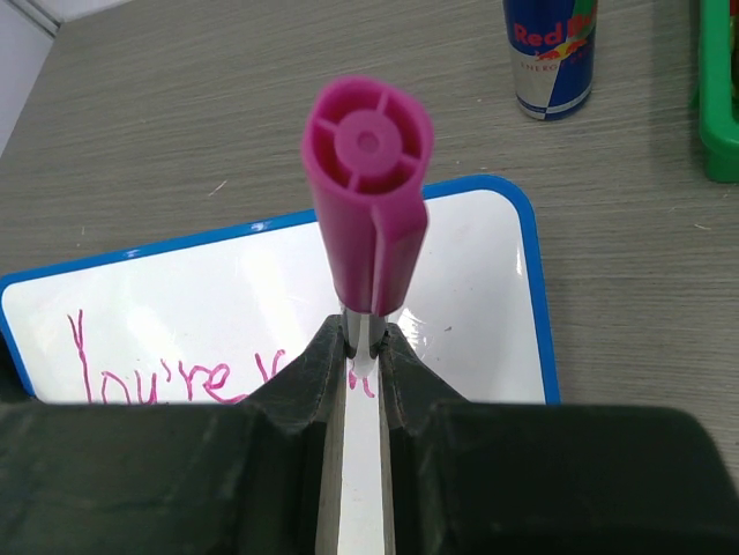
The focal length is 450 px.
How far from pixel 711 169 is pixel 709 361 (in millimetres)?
113

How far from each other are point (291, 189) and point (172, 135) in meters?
0.189

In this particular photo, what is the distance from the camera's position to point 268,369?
8.83 inches

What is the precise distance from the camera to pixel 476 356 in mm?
194

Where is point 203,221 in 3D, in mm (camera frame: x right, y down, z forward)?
(-160, -53, 430)

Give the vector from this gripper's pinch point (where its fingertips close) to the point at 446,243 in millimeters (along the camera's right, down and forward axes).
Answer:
(34, -32, 39)

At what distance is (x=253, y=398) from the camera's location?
8.5cm

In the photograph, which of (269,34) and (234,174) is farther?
(269,34)

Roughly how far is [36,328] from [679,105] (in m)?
0.424

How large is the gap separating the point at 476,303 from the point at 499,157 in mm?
184

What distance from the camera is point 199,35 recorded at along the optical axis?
0.540 meters

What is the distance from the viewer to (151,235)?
0.452 metres

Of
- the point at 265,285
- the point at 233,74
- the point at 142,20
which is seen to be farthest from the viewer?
the point at 142,20

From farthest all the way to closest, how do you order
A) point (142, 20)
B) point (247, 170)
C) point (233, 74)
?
1. point (142, 20)
2. point (233, 74)
3. point (247, 170)

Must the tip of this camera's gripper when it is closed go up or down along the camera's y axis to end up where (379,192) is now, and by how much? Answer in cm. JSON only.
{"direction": "up", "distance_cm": 2.8}

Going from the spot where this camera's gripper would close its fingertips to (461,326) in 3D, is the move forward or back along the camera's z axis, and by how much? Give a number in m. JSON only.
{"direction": "forward", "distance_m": 0.044}

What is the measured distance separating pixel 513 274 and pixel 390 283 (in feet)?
0.397

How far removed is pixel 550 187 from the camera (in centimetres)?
31.3

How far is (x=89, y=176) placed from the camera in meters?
0.528

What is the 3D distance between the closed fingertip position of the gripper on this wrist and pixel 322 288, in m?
0.062

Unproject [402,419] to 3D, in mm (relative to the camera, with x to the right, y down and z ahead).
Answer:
(5, 22, 70)

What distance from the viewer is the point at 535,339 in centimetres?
18.6

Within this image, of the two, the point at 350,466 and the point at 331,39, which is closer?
the point at 350,466

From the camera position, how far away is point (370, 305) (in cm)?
8.7

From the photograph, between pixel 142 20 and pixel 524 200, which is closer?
pixel 524 200

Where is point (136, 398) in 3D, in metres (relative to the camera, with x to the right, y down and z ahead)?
(-0.130, 0.067, 0.250)

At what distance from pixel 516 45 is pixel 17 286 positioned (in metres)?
0.326
